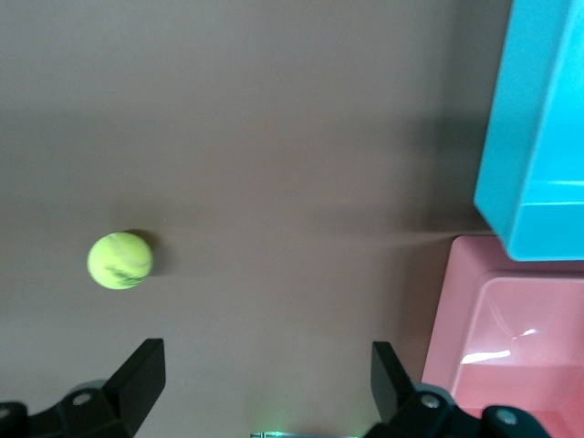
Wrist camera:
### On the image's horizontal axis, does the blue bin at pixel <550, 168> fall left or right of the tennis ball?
right

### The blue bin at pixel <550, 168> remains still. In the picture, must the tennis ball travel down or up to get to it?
up

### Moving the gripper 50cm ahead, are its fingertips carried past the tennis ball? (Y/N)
Y.

